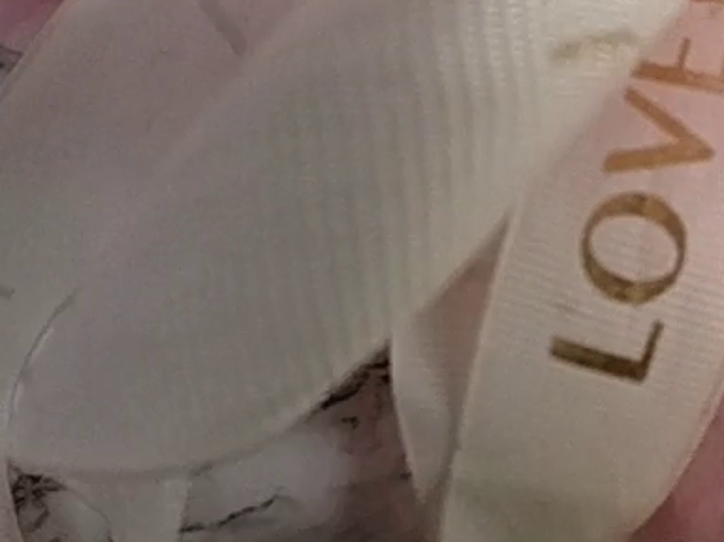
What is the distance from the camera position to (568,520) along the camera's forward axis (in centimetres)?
6.5

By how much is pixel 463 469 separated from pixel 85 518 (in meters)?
0.063

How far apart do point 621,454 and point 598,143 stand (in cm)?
3.1

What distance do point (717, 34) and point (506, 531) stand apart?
6.1 cm

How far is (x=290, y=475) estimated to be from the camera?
3.90 inches

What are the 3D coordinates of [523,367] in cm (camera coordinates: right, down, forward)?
(1.6, 1.0, 6.0)

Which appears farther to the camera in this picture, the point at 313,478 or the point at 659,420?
the point at 313,478

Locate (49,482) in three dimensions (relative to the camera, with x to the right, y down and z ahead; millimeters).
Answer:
(-51, 33, 90)

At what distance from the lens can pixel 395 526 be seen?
0.102 m

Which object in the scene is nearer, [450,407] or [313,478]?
[450,407]

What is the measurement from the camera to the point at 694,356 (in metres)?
0.052

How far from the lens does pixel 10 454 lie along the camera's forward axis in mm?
85

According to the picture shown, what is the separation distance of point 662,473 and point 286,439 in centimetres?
6.1

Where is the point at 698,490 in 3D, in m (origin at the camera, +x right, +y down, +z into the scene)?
(0.035, 0.024, 0.058)

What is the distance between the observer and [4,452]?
0.085 meters

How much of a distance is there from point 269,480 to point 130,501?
0.075 feet

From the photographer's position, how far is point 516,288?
59mm

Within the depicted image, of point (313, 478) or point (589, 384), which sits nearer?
point (589, 384)

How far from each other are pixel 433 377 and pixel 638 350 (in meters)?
0.022

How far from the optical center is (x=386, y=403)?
0.104 metres

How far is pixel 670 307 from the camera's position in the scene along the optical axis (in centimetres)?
5.2
